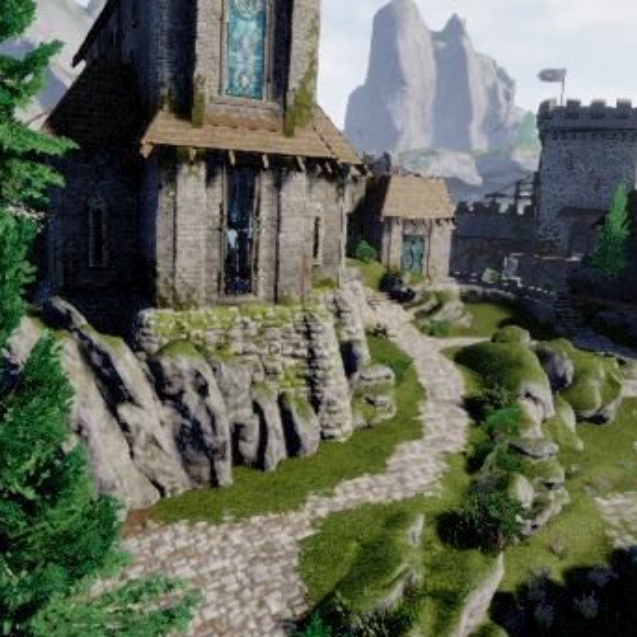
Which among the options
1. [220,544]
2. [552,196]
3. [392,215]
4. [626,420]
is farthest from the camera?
[552,196]

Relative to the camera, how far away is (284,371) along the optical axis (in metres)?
22.6

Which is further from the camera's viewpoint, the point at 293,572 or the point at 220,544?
the point at 220,544

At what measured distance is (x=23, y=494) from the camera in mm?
9752

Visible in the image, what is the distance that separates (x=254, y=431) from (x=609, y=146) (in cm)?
5932

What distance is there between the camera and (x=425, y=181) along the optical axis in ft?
157

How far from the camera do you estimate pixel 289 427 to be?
21.9m

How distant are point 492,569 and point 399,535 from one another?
2.66 m

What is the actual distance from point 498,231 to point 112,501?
66.6m

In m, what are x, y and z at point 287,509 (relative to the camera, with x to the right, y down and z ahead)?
(-0.93, 5.79, 18.66)

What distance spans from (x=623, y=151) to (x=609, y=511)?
5238cm

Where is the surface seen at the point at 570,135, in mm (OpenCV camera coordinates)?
(28056, -20491, 64683)

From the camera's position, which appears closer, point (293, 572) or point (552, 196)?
point (293, 572)

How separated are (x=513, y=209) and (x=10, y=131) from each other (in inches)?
2500

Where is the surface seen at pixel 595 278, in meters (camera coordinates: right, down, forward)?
(23.00, -3.44, 49.08)

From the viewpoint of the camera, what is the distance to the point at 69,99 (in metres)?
21.1

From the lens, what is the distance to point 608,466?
26.8 meters

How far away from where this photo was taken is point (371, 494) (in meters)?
19.8

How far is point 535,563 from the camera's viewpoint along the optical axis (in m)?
19.4

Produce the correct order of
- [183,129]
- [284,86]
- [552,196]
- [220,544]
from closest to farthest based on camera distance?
[220,544] → [183,129] → [284,86] → [552,196]

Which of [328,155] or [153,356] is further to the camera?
[328,155]

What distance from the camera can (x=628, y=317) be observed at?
42782 millimetres

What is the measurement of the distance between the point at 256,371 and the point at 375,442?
547 cm
